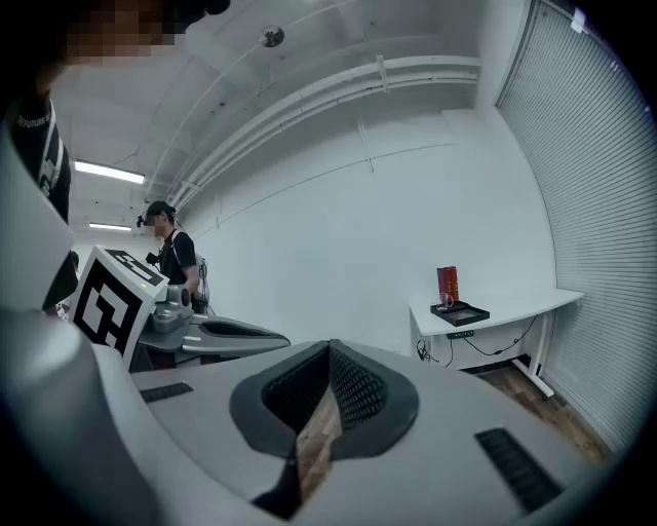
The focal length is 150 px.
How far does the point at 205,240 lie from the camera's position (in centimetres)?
234.2

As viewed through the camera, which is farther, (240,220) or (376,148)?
(240,220)

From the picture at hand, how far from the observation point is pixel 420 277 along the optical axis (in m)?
1.168

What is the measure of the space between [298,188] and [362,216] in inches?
31.97

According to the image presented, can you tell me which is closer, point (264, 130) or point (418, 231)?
point (418, 231)

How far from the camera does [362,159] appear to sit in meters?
1.357

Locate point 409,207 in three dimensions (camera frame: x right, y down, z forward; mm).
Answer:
(690, -476, 1206)

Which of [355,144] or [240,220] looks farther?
[240,220]

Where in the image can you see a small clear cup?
(446, 302)

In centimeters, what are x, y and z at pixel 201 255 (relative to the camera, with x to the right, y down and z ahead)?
(-233.6, -13.1, 239.1)

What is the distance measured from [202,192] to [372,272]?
3.539 meters

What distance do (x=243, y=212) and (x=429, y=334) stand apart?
236.6 cm

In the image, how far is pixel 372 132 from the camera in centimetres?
131.7

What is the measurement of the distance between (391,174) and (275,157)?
1500 mm

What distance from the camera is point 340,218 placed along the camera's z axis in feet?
4.700

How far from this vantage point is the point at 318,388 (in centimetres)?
8.5

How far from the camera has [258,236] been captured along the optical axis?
1819 mm

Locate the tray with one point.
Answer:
(462, 314)

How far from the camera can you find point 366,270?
1.331m
